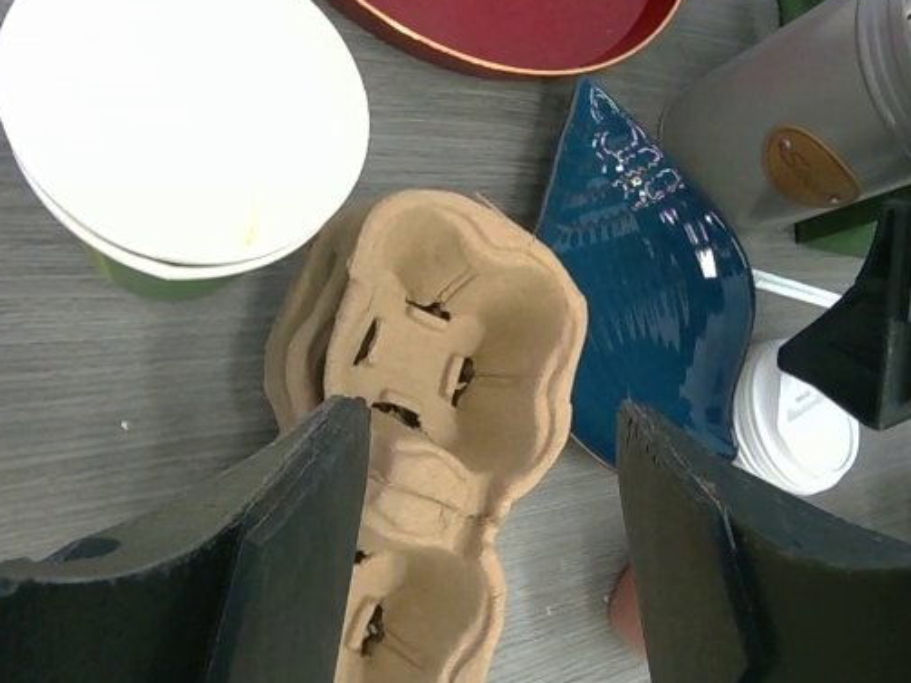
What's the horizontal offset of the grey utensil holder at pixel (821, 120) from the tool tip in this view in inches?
Right: 6in.

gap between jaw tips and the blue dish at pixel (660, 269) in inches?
About 10in.

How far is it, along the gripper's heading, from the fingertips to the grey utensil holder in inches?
About 8in.

